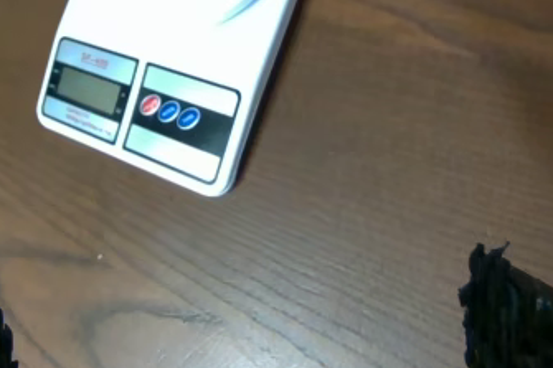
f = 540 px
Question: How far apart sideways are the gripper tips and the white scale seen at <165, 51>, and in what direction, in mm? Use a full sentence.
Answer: The lateral offset of the white scale seen at <165, 51> from the gripper fingertips is 32 millimeters to the left.

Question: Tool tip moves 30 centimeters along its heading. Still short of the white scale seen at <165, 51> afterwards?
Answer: No.

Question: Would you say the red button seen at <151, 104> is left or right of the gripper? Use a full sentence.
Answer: To grasp the red button seen at <151, 104>, the jaws have to slide left.

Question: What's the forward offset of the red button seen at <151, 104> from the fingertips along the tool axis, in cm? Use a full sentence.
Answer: The fingertips would come level with the red button seen at <151, 104> after a forward move of 22.8 centimeters.

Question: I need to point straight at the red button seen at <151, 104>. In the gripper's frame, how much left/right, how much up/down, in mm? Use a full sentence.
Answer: To center the red button seen at <151, 104> on the tool axis, the gripper moves 42 millimeters to the left and 50 millimeters down.

